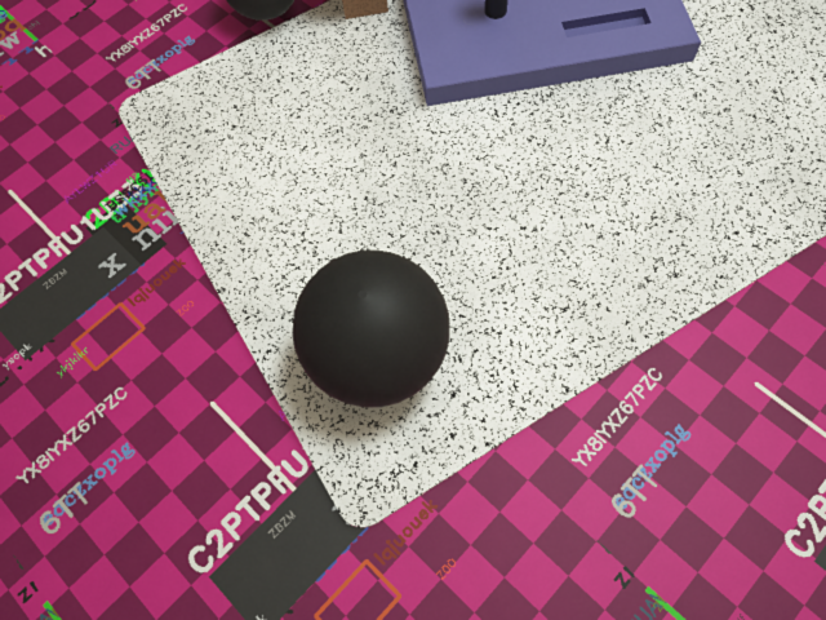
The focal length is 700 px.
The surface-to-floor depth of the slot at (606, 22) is 0.6 centimeters.
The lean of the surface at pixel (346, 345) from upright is 54°.
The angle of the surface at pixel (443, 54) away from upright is 90°.
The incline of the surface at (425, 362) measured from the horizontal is 69°.
